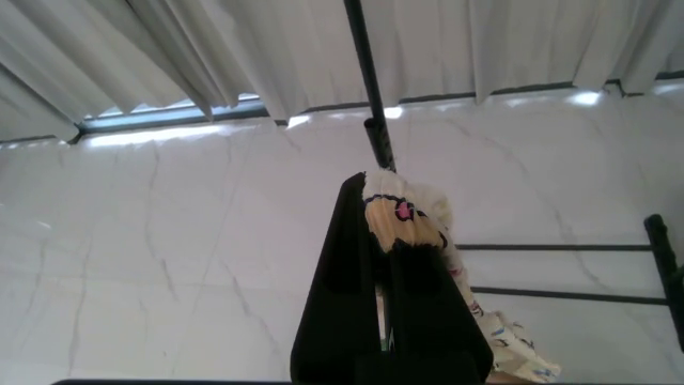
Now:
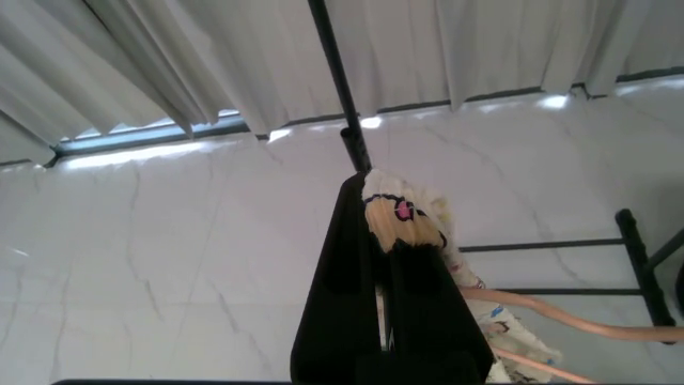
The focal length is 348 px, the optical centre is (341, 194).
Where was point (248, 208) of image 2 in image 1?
[264, 193]
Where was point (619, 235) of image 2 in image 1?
[647, 242]
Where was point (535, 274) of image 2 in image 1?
[555, 276]
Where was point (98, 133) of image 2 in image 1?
[121, 112]
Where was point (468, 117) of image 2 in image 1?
[493, 110]
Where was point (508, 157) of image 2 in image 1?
[533, 154]
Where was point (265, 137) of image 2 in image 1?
[284, 123]
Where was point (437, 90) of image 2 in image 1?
[463, 82]
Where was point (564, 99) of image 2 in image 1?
[597, 96]
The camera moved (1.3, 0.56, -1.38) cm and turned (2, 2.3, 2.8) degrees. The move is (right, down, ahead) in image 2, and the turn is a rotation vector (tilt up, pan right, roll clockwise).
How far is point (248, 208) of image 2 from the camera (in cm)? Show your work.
Same point in image 1: (264, 193)
Lens distortion: small
With the camera's turn undone = (264, 193) rotated by (-2, -2.3, -2.8) degrees = (249, 209)
Parallax in x = 249 − 248 = 1 px, too small to triangulate
Depth by eye ≈ 155.3 cm
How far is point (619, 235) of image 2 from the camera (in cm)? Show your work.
Same point in image 1: (647, 242)
Lens distortion: small
With the camera's turn undone = (647, 242) rotated by (-2, -2.3, -2.8) degrees = (627, 238)
Parallax in x = 627 − 619 = 8 px, too small to triangulate
Depth by eye ≈ 111.5 cm
